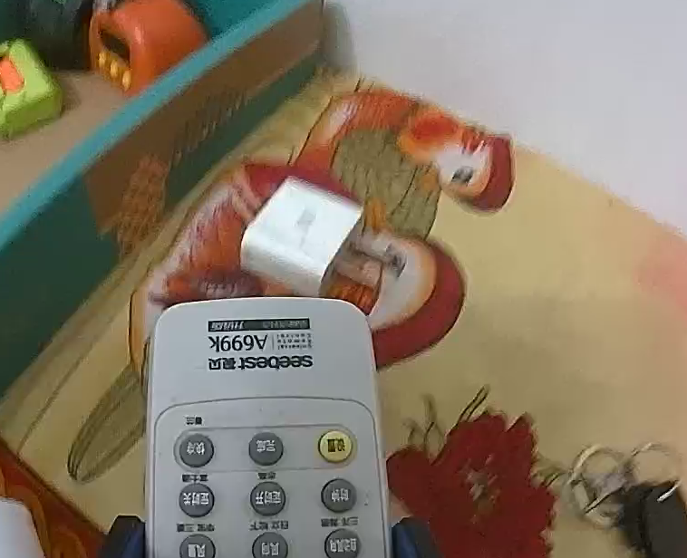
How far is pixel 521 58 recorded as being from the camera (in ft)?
0.727

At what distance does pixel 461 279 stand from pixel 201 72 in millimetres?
118

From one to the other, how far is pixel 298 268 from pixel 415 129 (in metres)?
0.109

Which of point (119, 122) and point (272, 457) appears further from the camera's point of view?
point (119, 122)

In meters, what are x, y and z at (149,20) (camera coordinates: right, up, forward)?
(-0.078, 0.117, 0.216)

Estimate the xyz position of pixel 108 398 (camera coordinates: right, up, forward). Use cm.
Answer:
(-7.2, -3.5, 15.7)

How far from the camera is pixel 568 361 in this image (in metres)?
0.189

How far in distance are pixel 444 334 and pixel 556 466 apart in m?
0.058

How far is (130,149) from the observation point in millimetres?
167

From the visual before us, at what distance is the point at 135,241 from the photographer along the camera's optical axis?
19.1cm

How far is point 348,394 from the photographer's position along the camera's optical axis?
0.123 m

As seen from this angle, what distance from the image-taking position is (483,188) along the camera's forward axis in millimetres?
233

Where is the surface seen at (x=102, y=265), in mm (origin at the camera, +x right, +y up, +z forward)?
(-81, 7, 178)

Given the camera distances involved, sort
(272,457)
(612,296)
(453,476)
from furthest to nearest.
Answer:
(612,296), (453,476), (272,457)

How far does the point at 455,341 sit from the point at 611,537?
85 mm

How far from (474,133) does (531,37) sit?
58mm

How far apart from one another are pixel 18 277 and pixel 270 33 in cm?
13.6

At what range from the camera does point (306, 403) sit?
0.394 feet

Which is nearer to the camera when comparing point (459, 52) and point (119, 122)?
point (119, 122)

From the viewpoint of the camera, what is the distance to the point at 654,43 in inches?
7.24

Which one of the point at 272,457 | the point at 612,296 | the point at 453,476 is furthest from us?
the point at 612,296

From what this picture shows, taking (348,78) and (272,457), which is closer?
(272,457)

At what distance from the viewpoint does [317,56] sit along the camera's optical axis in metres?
0.259
